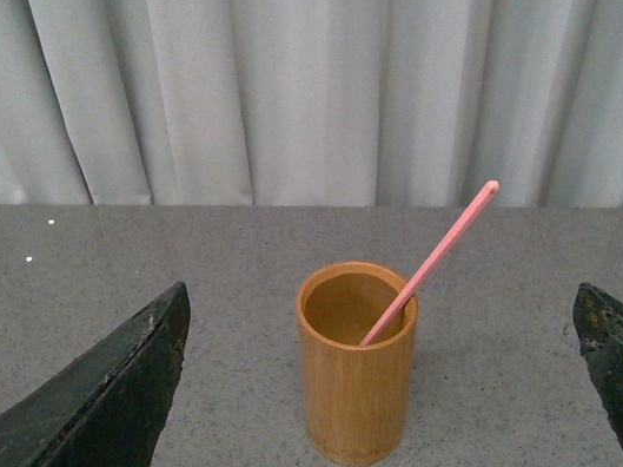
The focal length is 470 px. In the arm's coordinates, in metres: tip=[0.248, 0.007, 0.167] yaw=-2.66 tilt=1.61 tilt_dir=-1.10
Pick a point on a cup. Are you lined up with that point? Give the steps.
Cup: pixel (355, 387)
Where the gripper would land if lowered vertically: below the image
Gap right in the image ≈ 0.000 m
Gap up in the image ≈ 0.124 m
Image right, in the arm's axes = (cos(yaw), sin(yaw)) = (cos(-2.66), sin(-2.66)) = (-0.886, -0.463)
Image up, in the arm's axes = (-sin(yaw), cos(yaw)) = (0.463, -0.886)
Move = gap right × image right + gap up × image up = 0.000 × (-0.886, -0.463) + 0.124 × (0.463, -0.886) = (0.057, -0.110) m
Goal = tip + move = (0.248, 0.007) + (0.057, -0.110) = (0.305, -0.103) m
Length of the move = √(0.057² + (-0.110)²) = 0.124 m
Lined up (within 0.02 m)? 0.124 ≥ 0.02, so no
